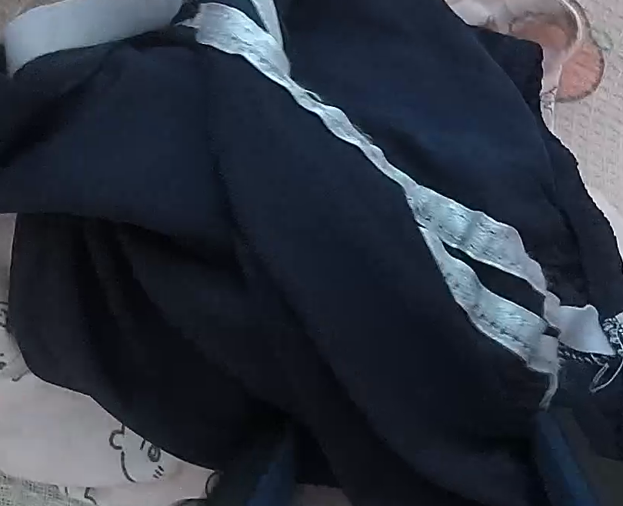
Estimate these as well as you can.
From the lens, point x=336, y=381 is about 8.2 centimetres away.
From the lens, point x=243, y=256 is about 8.2 centimetres away.
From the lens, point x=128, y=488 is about 10.9 centimetres away.
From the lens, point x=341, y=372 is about 7.8 centimetres away.
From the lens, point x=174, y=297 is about 8.5 centimetres away.
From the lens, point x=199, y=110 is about 8.7 centimetres away.
